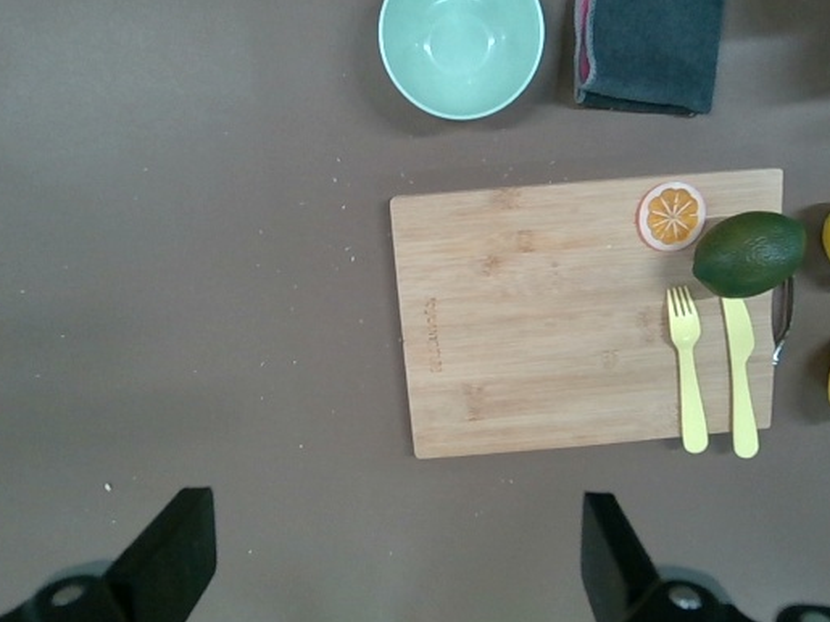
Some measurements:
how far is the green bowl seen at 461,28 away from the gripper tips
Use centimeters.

41.4 centimeters.

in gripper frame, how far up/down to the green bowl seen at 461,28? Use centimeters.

Up 21.8 centimeters.

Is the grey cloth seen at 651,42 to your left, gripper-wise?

No.

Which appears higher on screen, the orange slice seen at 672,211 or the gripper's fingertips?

The orange slice seen at 672,211.

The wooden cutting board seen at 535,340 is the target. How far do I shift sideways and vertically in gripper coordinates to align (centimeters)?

Right 9.4 centimeters / down 3.8 centimeters.

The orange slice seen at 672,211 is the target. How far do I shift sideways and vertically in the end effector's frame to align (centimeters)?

Right 20.4 centimeters / up 7.5 centimeters.

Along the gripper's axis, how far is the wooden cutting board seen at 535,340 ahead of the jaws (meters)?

0.382 meters.

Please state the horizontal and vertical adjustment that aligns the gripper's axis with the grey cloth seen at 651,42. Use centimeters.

Right 17.5 centimeters / up 20.6 centimeters.

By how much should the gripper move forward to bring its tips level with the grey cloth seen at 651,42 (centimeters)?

34.5 centimeters.

